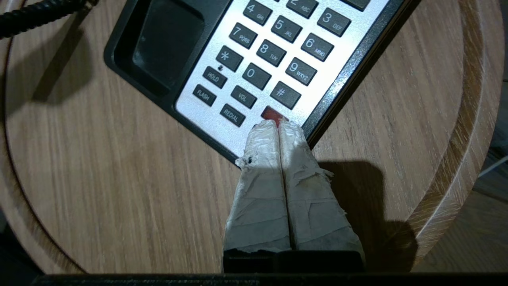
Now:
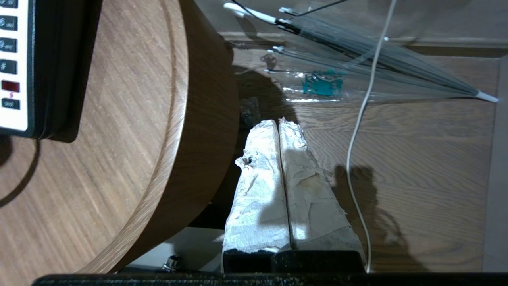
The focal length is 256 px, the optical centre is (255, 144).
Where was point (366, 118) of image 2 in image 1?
hidden
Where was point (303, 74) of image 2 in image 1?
hidden
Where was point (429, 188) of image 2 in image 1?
out of view
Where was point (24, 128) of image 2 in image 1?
hidden
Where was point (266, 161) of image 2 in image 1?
moved
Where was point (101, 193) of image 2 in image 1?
hidden
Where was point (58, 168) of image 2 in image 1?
hidden
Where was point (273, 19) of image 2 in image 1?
hidden
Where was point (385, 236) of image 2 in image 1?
out of view
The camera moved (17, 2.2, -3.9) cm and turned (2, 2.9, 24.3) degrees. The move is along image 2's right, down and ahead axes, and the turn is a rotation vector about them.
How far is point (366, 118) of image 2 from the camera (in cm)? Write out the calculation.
Match in image 1: hidden, so can't triangulate
Depth ≈ 73.9 cm
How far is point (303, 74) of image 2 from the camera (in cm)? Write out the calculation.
Match in image 1: hidden, so can't triangulate
Depth ≈ 67.2 cm
